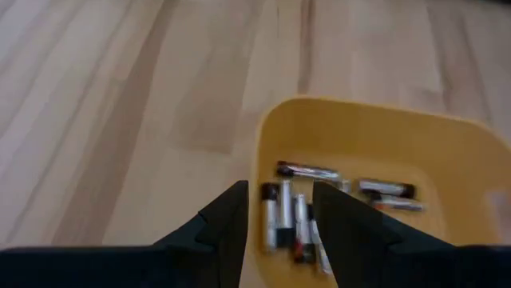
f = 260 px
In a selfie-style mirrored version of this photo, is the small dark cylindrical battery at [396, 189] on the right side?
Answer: no
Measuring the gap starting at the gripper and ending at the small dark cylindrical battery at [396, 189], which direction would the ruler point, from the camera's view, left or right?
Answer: right
